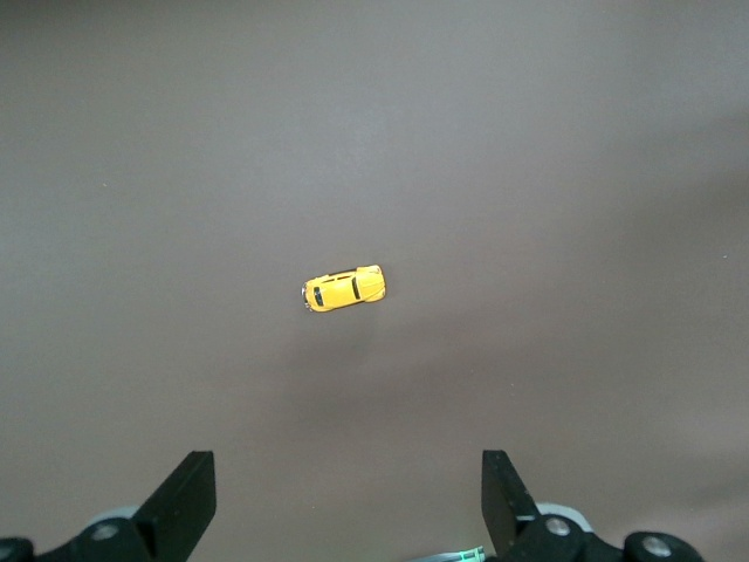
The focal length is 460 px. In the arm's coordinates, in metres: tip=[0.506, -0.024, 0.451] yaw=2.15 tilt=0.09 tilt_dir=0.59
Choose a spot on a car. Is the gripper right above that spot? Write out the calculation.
Car: at (331, 292)
Going straight down, the gripper lands at: (369, 274)
Gap right in the picture ≈ -0.050 m
Gap up in the picture ≈ -0.021 m
Picture right, in the arm's axes = (cos(yaw), sin(yaw)) = (cos(2.15), sin(2.15)) = (-0.547, 0.837)
Picture up, in the arm's axes = (-sin(yaw), cos(yaw)) = (-0.837, -0.547)
Move = gap right × picture right + gap up × picture up = -0.050 × (-0.547, 0.837) + (-0.021) × (-0.837, -0.547) = (0.045, -0.030) m
Goal = tip + move = (0.506, -0.024) + (0.045, -0.030) = (0.551, -0.054) m
Distance to move = √(0.045² + (-0.030)²) = 0.054 m
Lined up (within 0.02 m)? 0.054 ≥ 0.02, so no
